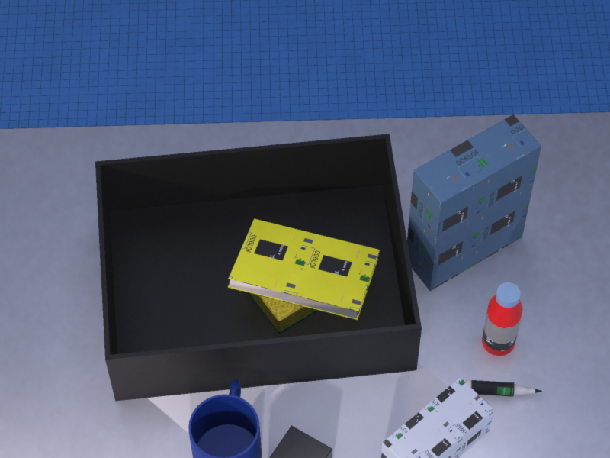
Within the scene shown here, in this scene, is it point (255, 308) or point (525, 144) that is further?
point (255, 308)

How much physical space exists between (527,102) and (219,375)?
1.287 m

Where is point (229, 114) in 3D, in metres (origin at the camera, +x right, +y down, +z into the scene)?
(-0.148, -0.225, 3.169)

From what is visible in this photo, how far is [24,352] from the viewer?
2.168 meters

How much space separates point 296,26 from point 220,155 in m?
1.137

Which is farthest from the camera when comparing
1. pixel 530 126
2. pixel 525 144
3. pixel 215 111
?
pixel 215 111

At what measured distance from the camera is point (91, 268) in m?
2.235

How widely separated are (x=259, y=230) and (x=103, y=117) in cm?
105.0

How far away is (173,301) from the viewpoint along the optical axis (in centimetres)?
220.4

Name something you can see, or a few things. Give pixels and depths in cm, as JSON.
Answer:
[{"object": "book", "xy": [304, 269], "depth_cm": 214.9}, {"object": "bottle", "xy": [502, 320], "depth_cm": 207.9}]

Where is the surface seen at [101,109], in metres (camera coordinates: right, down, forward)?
(-0.399, -0.234, 3.176)

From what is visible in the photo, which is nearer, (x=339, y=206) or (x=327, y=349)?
(x=327, y=349)

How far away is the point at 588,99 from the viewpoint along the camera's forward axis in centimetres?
318.2

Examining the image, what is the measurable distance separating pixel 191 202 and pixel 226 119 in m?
0.896

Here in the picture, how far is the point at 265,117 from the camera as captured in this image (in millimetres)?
3164

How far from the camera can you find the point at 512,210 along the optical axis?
7.105 ft

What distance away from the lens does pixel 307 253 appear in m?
2.170

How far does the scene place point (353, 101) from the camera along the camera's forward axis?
3182 mm
